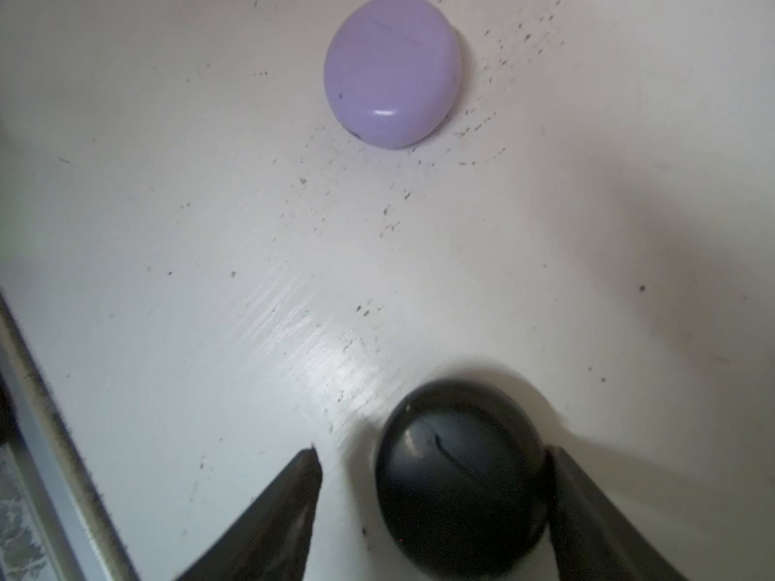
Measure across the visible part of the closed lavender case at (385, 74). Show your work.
True size ≈ 4.8 cm
Opposite edges: (323, 74), (461, 74)
Apparent size = 461 − 323 = 138 px
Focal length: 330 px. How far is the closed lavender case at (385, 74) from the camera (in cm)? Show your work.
Depth = focal length × true size ÷ apparent size = 330 × 4.8 ÷ 138 = 11.5 cm
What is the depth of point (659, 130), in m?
0.109
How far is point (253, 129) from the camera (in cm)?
13.9
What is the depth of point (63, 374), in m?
0.137
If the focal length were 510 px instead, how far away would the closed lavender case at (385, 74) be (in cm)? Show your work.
Depth = focal length × true size ÷ apparent size = 510 × 4.8 ÷ 138 = 17.7 cm
